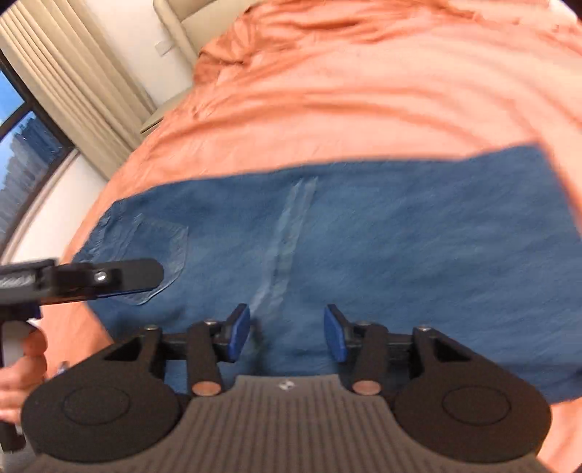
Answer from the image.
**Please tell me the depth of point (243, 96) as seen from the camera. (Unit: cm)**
About 55.7 cm from the camera.

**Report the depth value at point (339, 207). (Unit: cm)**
Its depth is about 25.8 cm.

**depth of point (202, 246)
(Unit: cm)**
Estimated at 30.5 cm.

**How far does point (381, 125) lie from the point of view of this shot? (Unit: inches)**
Roughly 12.1 in from the viewpoint.

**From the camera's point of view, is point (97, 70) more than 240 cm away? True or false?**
false

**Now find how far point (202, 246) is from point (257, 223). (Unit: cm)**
Estimated: 7.1 cm.

